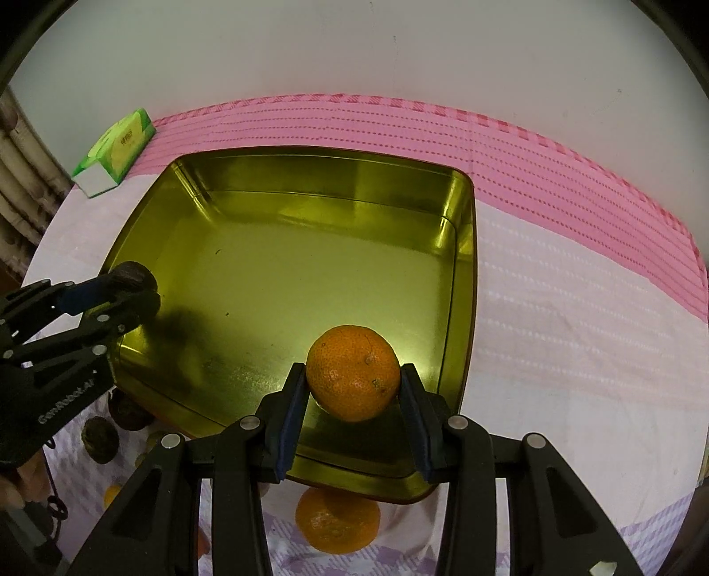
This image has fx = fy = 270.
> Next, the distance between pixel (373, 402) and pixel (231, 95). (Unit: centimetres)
42.9 cm.
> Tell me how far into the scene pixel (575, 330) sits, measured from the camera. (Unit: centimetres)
14.6 cm.
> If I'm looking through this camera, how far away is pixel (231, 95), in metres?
0.284 m.
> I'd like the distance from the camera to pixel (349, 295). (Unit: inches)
6.6 in.
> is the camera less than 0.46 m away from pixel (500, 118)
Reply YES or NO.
YES.
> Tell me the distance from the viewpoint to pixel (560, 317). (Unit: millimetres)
151 mm.
